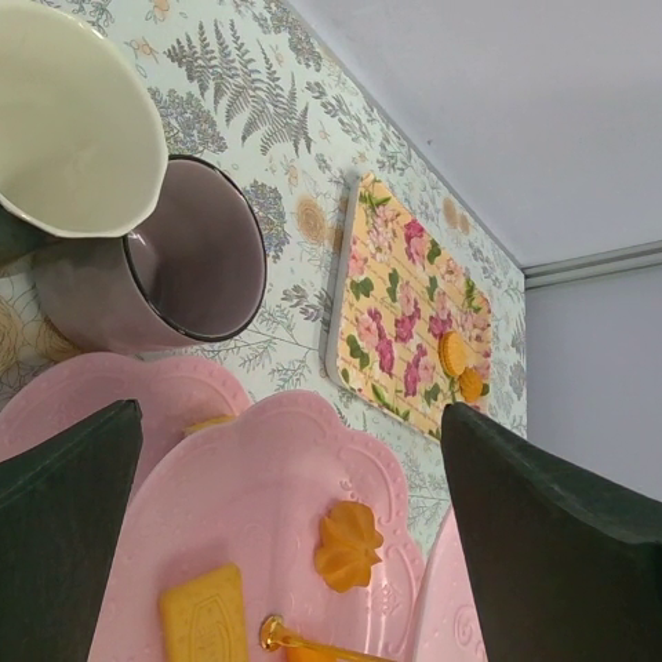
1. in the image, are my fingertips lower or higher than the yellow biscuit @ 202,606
In the image, the fingertips appear higher than the yellow biscuit @ 202,606.
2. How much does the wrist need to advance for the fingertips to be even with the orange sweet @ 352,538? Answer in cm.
About 2.5 centimetres, forward only.
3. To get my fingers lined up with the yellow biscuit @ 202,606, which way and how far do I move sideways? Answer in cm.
Estimate: 3.4 centimetres left.
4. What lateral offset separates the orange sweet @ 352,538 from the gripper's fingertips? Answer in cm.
Close to 2.7 centimetres right.
